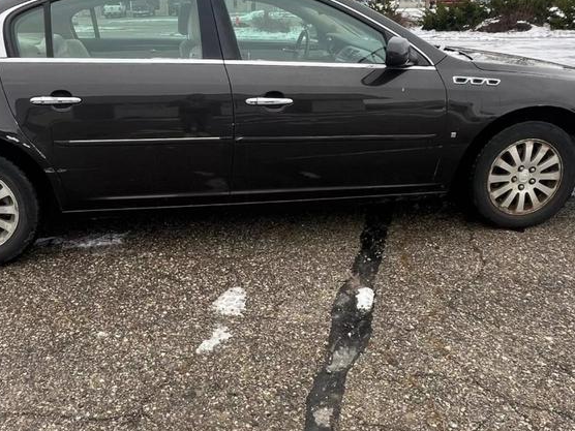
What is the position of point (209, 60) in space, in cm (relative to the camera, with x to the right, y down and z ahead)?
(-42, -83, 320)

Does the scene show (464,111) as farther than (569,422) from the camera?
Yes

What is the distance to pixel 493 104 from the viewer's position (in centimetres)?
352

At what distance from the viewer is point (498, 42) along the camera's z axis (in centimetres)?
1797

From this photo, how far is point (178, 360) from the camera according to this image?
8.26 ft

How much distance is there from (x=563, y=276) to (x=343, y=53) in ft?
5.45

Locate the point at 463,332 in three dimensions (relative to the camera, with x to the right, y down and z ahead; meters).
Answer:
(0.76, 0.51, 2.74)

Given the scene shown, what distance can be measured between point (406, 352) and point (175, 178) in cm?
151

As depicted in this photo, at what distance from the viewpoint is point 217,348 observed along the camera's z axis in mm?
2604

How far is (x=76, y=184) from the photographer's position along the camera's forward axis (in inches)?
126

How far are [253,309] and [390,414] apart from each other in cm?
91

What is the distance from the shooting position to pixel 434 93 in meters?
3.44

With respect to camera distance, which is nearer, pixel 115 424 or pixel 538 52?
pixel 115 424

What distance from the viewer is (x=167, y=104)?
123 inches

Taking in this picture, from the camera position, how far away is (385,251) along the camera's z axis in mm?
3545

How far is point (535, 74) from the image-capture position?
143 inches

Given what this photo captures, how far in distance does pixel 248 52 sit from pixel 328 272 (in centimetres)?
126

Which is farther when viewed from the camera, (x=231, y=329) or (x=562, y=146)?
(x=562, y=146)

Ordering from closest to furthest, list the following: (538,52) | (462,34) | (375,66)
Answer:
(375,66) < (538,52) < (462,34)

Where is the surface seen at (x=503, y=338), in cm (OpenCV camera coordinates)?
(92, 52, 269)

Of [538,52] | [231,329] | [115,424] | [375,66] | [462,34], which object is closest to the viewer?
[115,424]

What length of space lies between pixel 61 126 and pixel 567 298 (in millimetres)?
2646

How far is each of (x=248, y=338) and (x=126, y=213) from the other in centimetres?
114
